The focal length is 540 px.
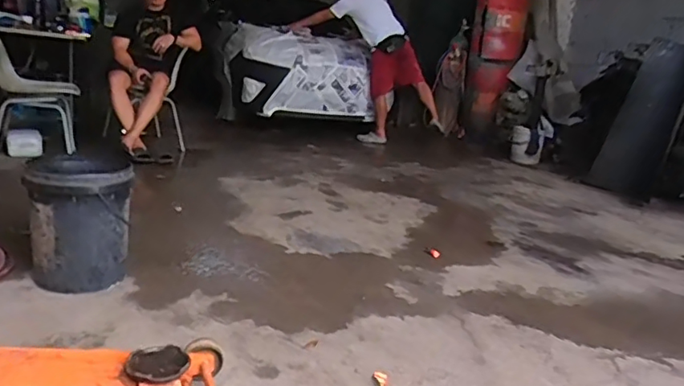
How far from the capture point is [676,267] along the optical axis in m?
2.395

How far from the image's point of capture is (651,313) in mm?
1909

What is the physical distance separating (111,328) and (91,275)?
0.831 feet

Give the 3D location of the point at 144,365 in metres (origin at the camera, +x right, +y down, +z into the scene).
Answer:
(-0.413, 0.359, 1.129)

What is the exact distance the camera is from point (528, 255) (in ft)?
7.926

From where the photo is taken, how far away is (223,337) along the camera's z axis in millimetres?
1474

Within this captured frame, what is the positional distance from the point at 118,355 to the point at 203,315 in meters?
0.429

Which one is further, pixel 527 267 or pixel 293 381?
pixel 527 267

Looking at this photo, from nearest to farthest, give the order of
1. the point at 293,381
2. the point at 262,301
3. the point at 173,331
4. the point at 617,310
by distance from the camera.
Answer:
the point at 293,381 → the point at 173,331 → the point at 262,301 → the point at 617,310

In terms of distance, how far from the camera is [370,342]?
5.174 feet

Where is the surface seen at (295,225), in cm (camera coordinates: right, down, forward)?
(-22.1, 15.3, 254.7)

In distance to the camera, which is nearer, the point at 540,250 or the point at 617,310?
the point at 617,310

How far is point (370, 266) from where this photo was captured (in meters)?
2.117

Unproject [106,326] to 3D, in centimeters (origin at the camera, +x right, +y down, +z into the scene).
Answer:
(-66.2, 37.6, 152.1)

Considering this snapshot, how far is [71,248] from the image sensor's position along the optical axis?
5.360 feet

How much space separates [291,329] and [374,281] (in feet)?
1.525

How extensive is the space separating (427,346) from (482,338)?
189mm

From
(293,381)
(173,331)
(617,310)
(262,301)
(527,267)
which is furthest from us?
(527,267)

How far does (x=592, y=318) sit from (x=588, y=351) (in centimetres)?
30.1

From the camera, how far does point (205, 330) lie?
1516 millimetres

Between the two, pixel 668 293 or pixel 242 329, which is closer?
pixel 242 329

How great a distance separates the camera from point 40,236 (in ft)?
5.310

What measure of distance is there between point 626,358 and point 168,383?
1286mm
